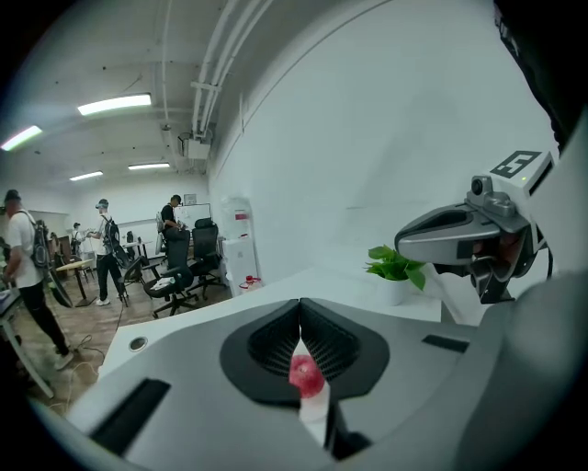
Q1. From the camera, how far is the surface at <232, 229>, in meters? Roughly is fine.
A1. About 1.40 meters.

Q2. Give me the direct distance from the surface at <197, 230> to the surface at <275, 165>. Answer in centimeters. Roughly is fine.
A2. Around 193 centimeters.

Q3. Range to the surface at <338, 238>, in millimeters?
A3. 637 millimeters.

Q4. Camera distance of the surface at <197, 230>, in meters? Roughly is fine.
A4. 2.07 meters or so.

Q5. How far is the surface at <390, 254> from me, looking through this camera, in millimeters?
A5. 384 millimeters.

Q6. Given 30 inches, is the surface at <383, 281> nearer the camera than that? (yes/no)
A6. Yes

